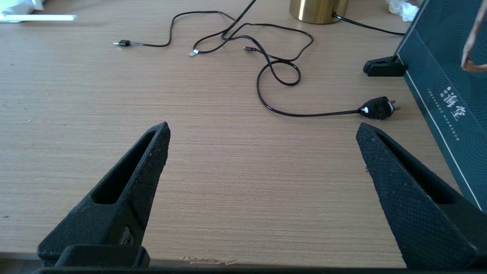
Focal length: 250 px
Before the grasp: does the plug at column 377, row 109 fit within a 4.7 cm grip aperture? Yes
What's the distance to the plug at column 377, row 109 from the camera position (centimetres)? 33.5
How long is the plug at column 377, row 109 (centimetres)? 4.7
